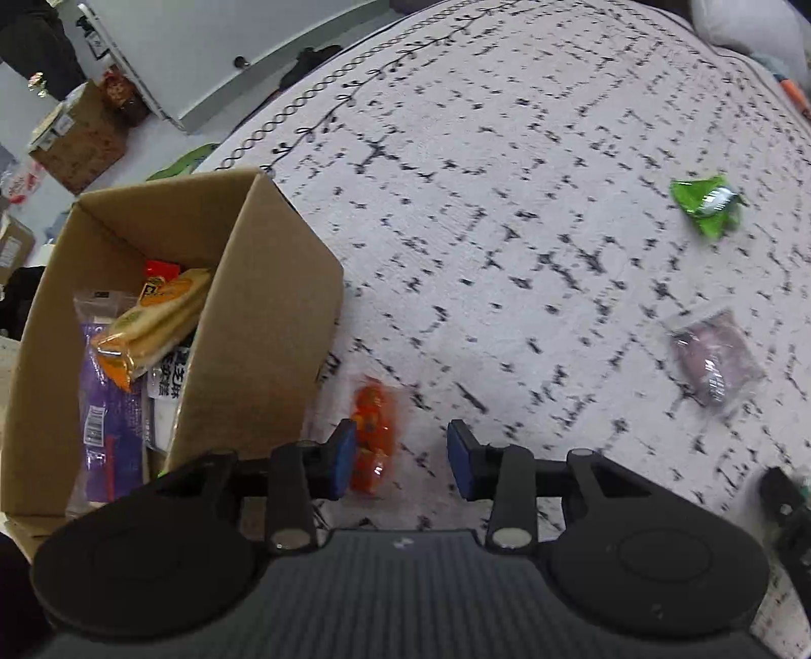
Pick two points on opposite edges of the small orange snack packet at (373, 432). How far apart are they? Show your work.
Actual size ≈ 5.5 cm
Edge pixels: (373, 380), (373, 493)
Size in the image = 493 − 380 = 113 px
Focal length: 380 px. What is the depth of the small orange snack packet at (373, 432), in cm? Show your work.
Distance from the camera = focal length × actual size / size in the image = 380 × 5.5 / 113 = 18.5 cm
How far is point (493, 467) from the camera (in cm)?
9.9
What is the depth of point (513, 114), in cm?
21.7
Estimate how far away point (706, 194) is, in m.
0.162
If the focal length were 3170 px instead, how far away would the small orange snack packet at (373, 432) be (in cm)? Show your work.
Distance from the camera = focal length × actual size / size in the image = 3170 × 5.5 / 113 = 154.3 cm
